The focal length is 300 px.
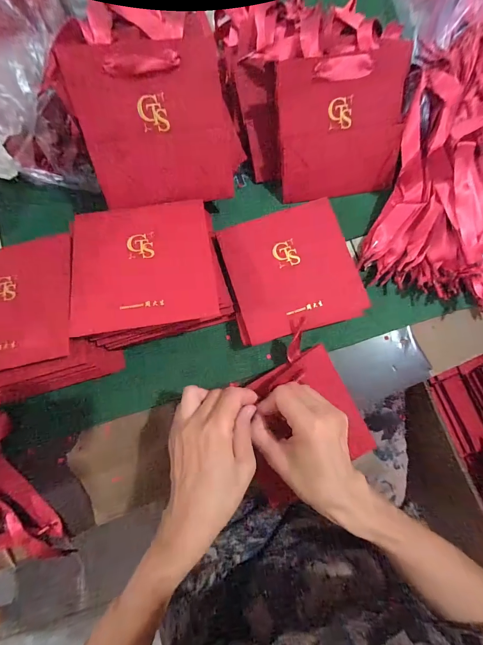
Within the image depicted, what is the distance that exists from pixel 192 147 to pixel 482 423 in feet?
2.380

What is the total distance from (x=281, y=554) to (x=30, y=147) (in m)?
0.603

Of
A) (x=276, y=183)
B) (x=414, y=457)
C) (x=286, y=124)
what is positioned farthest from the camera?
(x=414, y=457)

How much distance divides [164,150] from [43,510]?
414 mm

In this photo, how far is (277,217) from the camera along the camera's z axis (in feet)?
1.154

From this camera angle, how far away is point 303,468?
261mm

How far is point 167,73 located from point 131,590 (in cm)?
46.1

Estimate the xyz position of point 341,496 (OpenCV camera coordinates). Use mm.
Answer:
(88, 154, 263)

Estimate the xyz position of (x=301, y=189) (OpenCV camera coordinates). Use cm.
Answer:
(7.6, -17.0, 38.1)

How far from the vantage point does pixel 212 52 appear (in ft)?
0.928

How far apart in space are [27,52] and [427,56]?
450 millimetres

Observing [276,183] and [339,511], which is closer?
[339,511]

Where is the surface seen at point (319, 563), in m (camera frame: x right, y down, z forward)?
(0.098, 0.302, 0.374)

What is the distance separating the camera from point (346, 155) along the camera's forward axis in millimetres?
362

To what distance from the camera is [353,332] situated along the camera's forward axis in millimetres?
370

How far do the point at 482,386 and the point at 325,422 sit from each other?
0.537 m

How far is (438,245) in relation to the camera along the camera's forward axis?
1.142 ft

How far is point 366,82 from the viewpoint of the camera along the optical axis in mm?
326

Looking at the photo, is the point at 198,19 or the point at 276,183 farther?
the point at 276,183

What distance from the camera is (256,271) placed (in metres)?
0.342

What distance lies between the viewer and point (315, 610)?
336 mm

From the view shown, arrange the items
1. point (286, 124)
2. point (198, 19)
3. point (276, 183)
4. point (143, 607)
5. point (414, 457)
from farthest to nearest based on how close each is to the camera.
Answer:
1. point (414, 457)
2. point (276, 183)
3. point (286, 124)
4. point (198, 19)
5. point (143, 607)

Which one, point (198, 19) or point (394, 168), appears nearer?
point (198, 19)
